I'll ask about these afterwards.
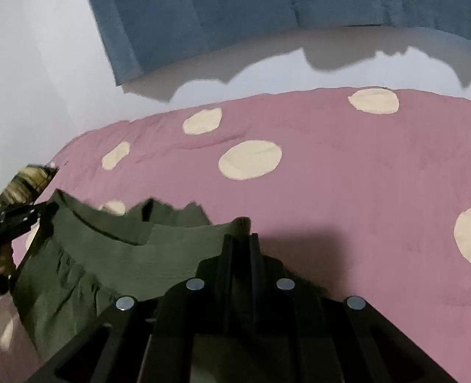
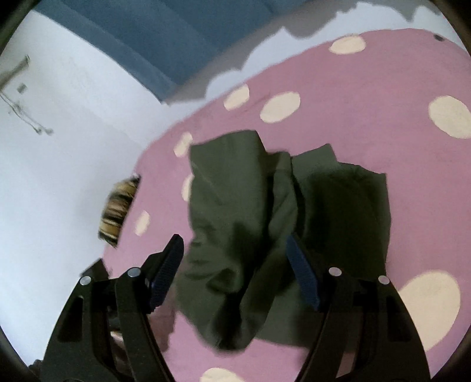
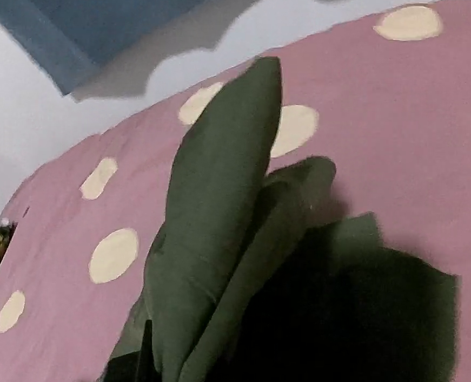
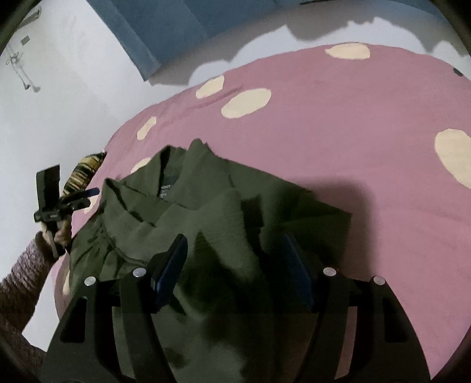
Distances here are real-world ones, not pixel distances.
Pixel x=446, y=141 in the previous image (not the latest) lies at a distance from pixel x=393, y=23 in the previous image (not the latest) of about 9.2 in.
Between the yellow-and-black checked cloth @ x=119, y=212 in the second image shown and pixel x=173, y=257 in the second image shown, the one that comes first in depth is pixel x=173, y=257 in the second image shown.
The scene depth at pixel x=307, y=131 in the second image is 11.8 in.
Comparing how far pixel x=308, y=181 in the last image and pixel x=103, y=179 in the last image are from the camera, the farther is pixel x=103, y=179 in the last image.
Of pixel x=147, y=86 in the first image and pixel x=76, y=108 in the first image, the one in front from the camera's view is pixel x=147, y=86 in the first image.
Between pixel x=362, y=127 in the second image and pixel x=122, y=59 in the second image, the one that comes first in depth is pixel x=362, y=127 in the second image.
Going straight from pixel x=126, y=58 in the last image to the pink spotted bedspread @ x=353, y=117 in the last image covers 41.5 in.
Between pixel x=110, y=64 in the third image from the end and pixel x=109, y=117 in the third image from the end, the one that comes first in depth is pixel x=110, y=64 in the third image from the end.
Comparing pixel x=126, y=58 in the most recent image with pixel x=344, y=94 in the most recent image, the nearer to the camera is pixel x=344, y=94 in the most recent image.
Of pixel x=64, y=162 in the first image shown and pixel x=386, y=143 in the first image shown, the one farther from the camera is pixel x=64, y=162 in the first image shown.
